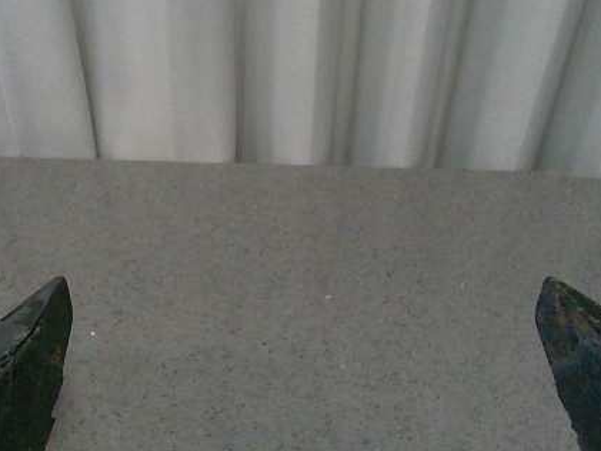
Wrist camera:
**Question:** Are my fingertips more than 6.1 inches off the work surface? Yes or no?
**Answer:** Yes.

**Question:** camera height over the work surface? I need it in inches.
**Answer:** Roughly 13.9 inches.

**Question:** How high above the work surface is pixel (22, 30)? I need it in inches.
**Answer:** Roughly 6.6 inches.

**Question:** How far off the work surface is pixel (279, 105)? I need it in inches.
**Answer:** Roughly 2.8 inches.

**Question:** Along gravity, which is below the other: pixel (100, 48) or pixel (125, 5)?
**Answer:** Pixel (100, 48).

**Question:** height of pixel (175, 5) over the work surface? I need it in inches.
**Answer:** Roughly 7.6 inches.

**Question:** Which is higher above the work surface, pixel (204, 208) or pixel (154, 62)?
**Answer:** Pixel (154, 62).

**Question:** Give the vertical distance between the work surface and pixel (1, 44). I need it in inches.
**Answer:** Roughly 6.0 inches.

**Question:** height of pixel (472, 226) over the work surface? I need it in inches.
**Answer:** Roughly 0.0 inches.

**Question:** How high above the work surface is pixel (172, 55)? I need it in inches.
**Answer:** Roughly 5.4 inches.

